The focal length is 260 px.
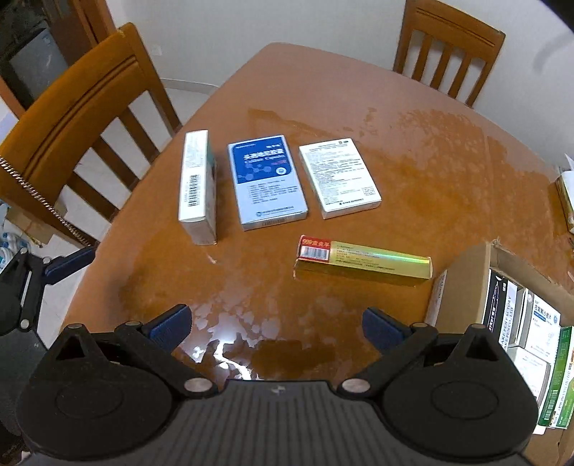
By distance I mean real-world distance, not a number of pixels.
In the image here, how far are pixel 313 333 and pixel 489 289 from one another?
17.7cm

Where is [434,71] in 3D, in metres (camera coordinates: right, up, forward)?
(0.592, 0.663, 0.715)

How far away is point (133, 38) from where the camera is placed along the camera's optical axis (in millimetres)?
326

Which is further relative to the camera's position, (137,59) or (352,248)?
(137,59)

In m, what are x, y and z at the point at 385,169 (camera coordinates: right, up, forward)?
(0.142, 0.102, 0.322)

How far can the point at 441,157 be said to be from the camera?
1.095ft

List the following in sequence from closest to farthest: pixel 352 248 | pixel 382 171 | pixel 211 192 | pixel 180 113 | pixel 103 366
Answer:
pixel 103 366, pixel 352 248, pixel 211 192, pixel 382 171, pixel 180 113

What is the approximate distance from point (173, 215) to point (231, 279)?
10.8 cm

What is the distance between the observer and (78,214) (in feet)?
3.848

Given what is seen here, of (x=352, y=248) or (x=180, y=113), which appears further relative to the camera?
(x=180, y=113)

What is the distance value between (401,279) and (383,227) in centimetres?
7.2

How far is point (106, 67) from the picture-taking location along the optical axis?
32.4 centimetres

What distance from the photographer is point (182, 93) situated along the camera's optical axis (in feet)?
4.738

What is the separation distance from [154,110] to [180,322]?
1.743 metres

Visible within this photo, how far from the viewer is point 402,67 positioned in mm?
722

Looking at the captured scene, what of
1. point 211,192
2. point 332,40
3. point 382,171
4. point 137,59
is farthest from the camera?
point 332,40

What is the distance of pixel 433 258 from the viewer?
10.90 inches

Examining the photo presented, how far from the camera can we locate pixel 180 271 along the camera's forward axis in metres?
0.274

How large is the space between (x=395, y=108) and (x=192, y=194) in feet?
1.162

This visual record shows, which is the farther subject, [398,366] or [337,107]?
[337,107]

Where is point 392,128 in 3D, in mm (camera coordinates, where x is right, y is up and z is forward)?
(174, 179, 352)

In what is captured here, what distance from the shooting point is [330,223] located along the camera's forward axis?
0.961 ft

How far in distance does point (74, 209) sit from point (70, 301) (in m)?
0.521
